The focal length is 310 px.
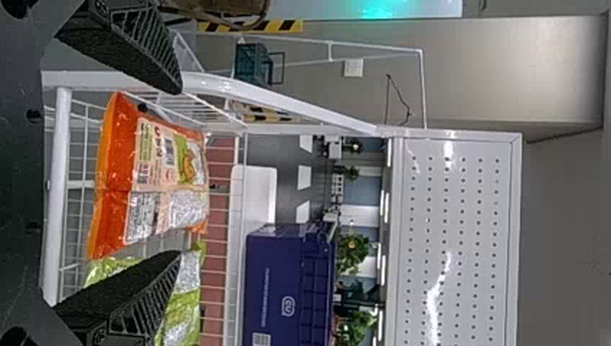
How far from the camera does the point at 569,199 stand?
7.018ft

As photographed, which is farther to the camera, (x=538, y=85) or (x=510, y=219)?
(x=538, y=85)

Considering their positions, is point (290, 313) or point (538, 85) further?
point (538, 85)

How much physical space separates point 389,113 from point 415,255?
172.0 cm

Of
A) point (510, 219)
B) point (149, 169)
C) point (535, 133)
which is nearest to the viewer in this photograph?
point (149, 169)

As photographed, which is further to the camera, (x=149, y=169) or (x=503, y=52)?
(x=503, y=52)

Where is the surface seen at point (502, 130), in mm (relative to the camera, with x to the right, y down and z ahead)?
(1374, -289, 2166)

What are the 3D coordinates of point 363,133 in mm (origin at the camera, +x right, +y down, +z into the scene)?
(90, -59, 483)

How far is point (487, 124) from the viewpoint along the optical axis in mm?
2070

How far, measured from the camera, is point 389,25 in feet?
7.00

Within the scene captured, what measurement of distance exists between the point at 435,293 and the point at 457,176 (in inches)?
7.25

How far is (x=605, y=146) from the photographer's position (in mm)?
1869

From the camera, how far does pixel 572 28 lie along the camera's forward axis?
195.2cm

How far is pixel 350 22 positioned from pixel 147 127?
84.29 inches

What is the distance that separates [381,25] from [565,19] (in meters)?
1.14

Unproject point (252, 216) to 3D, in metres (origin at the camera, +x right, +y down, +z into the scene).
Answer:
(-0.222, 0.191, 1.317)

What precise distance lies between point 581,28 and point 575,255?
1.47 m

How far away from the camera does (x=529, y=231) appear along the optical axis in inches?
100.66

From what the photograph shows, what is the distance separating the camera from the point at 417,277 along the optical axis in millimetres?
485

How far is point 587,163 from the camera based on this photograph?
2.02 meters

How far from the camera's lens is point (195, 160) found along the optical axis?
0.45m

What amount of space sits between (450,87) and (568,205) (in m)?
1.19

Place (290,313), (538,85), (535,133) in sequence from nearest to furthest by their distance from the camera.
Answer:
(290,313)
(538,85)
(535,133)
